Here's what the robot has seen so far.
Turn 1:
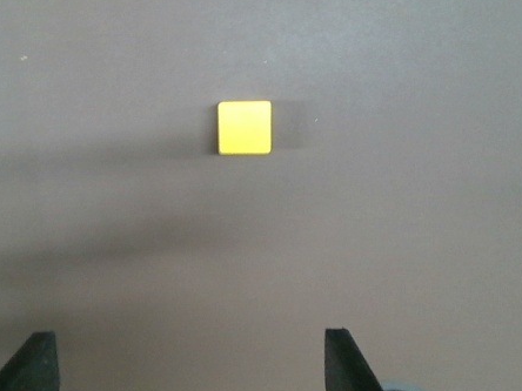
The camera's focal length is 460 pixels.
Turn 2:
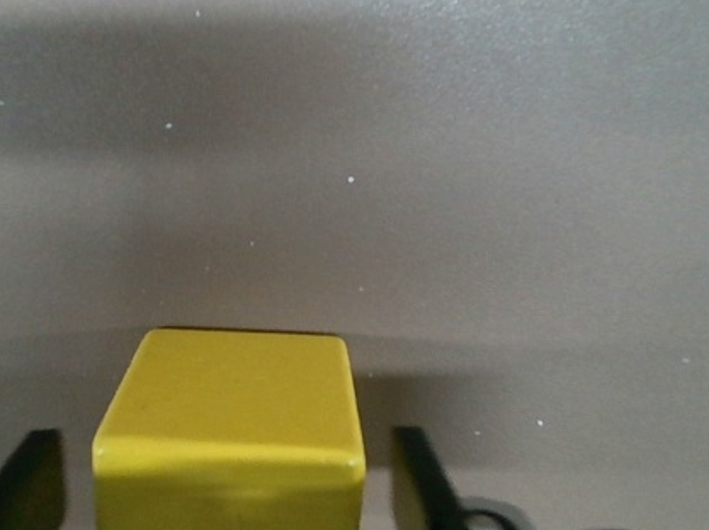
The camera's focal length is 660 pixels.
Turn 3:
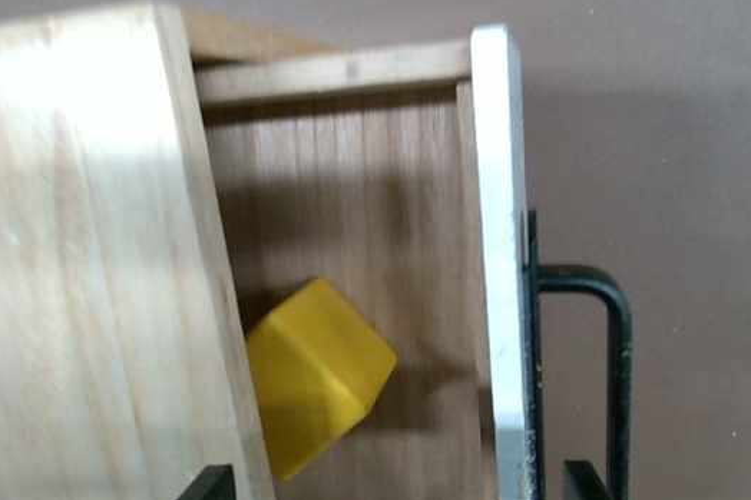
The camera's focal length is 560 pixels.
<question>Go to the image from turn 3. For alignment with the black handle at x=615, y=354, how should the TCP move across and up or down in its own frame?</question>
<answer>Right 6.9 cm, up 3.0 cm</answer>
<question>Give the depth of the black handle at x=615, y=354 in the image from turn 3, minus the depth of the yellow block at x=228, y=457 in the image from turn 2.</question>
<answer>5.9 cm</answer>
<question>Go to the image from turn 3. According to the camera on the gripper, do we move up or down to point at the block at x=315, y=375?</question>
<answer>Up</answer>
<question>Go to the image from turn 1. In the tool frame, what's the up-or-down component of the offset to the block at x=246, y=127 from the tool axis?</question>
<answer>Up 7.1 cm</answer>
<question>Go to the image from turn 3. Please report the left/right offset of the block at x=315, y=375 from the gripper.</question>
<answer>Left 2.8 cm</answer>
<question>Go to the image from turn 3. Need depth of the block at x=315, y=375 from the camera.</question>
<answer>~18.1 cm</answer>
